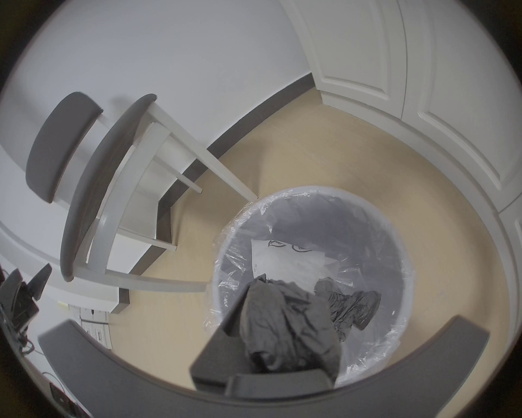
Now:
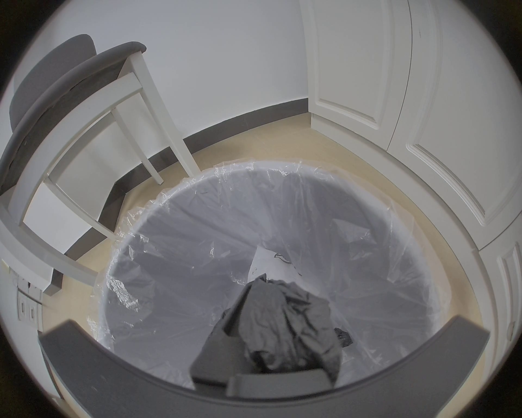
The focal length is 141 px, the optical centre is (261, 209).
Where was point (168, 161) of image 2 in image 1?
[200, 170]
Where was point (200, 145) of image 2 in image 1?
[224, 148]
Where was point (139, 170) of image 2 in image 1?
[176, 185]
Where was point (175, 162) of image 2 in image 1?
[206, 169]
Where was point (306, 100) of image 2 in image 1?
[310, 75]
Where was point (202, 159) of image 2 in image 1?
[231, 161]
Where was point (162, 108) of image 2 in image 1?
[193, 142]
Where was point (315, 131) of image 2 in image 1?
[328, 106]
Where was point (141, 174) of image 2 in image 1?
[179, 188]
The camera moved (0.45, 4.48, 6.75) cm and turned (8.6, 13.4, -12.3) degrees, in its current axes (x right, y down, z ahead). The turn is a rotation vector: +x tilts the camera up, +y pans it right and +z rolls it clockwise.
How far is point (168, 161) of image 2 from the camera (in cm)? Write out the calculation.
In image 1: (200, 170)
Lens distortion: too large to triangulate
Depth by eye ≈ 63.7 cm
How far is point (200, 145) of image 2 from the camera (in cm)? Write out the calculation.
In image 1: (224, 148)
Lens distortion: too large to triangulate
Depth by eye ≈ 66.1 cm
